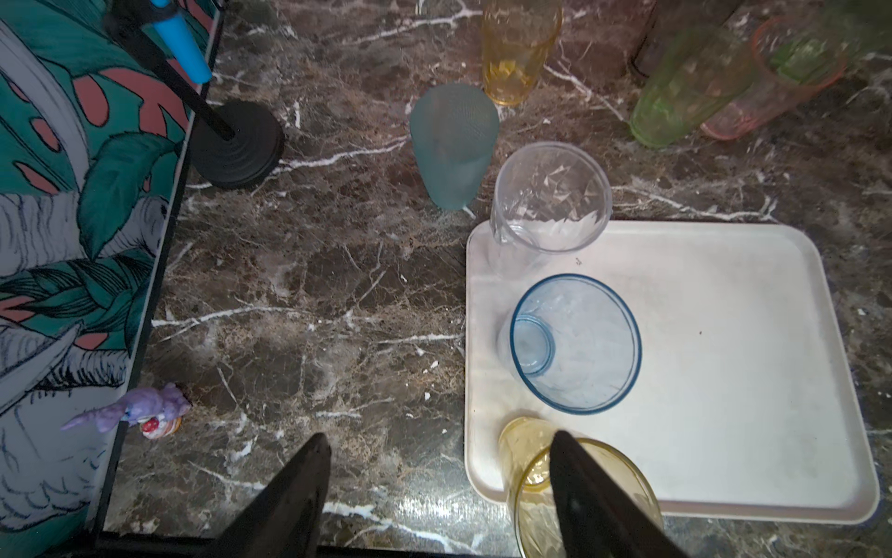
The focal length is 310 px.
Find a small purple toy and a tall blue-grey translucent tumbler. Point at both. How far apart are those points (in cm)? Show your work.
Small purple toy: pixel (147, 403), depth ≈ 29.4 cm
Tall blue-grey translucent tumbler: pixel (453, 121), depth ≈ 27.9 cm
Difference across the image ≈ 37.5 cm
Depth difference = 29.4 - 27.9 = 1.5 cm
Straight-line distance = √(difference across the image² + depth difference²) = √(37.5² + 1.5²) = 37.5 cm
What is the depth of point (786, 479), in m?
0.300
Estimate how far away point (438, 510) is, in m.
0.307
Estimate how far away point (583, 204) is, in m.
0.243
